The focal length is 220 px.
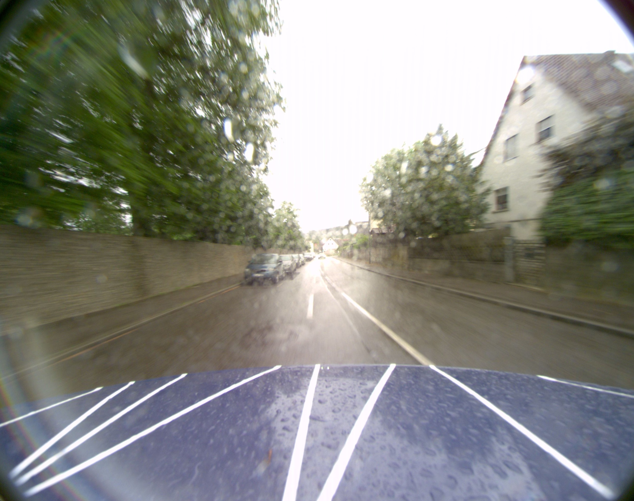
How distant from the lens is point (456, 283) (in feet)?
31.9

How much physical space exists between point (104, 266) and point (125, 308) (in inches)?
57.4

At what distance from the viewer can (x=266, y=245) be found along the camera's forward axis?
24.6 meters

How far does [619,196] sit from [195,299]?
1208cm

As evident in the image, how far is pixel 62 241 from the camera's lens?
5476mm

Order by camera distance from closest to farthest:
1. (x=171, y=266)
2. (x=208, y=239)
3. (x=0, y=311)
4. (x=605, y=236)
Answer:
(x=0, y=311), (x=605, y=236), (x=171, y=266), (x=208, y=239)

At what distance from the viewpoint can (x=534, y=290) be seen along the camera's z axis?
24.0ft

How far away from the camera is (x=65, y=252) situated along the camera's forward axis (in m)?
5.52

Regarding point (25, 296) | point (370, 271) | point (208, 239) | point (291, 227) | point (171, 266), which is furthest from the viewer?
point (291, 227)

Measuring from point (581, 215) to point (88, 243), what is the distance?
42.8 feet

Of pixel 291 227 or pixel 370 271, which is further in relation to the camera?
pixel 291 227

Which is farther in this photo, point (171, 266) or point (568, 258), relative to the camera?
point (171, 266)

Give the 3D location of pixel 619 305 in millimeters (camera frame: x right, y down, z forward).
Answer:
(6962, 1210, 5138)

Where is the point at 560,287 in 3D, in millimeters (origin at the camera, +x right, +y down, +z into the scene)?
(6884, 969, 6339)

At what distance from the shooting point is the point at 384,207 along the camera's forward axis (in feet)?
57.1

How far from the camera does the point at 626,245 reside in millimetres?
4964

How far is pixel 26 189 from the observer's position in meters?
4.82

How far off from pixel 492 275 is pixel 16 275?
13.6m

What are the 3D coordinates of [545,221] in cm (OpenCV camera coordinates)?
(670, -94, 658)

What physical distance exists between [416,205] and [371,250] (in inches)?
568

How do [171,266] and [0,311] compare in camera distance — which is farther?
[171,266]

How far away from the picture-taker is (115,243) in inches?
271

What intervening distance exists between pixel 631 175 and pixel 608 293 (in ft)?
9.18
